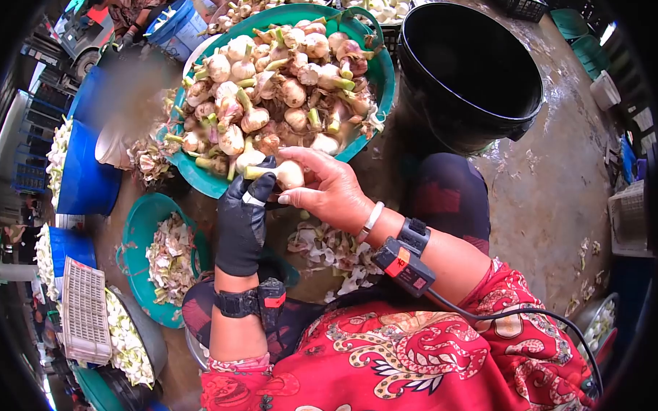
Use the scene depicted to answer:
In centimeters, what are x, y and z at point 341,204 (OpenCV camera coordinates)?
(1.4, -0.1, 24.5)

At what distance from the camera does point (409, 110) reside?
49.1 centimetres

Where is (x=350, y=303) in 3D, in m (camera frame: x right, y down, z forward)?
(0.036, 0.163, 0.346)

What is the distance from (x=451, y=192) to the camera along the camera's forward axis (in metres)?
0.261

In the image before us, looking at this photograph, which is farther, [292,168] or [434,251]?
[292,168]

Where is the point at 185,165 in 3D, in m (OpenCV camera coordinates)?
(-0.331, -0.091, 0.432)

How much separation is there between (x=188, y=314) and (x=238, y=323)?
0.170 meters

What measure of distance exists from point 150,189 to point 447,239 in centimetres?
127.8

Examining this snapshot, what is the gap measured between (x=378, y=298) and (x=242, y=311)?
206 millimetres

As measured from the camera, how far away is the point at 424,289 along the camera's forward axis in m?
0.207

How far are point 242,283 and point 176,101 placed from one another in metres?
0.547

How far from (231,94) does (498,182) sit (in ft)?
2.906

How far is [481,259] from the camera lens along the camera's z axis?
220 millimetres

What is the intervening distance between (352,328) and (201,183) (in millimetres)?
391

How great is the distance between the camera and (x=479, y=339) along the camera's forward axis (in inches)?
5.90

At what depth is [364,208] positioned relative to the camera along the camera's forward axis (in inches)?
9.90

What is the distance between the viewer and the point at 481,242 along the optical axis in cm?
26.0

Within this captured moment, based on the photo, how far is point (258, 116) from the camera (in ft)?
1.326

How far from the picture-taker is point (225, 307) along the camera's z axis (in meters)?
0.244
